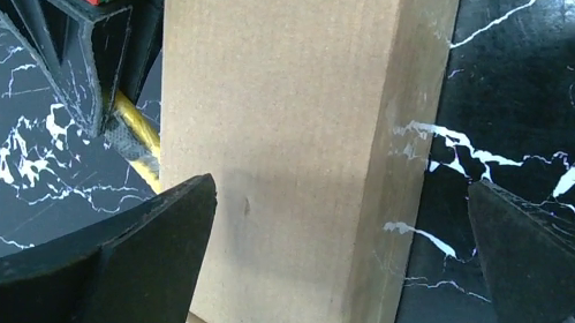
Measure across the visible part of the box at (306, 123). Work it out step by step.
Real size: about 9.4 cm
Opposite edges: (163, 118), (417, 128)
Size in pixels = sqrt((417 - 163)^2 + (128 - 118)^2) = 254 px
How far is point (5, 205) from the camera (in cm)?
34.9
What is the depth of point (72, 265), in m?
0.074
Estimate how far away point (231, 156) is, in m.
0.156
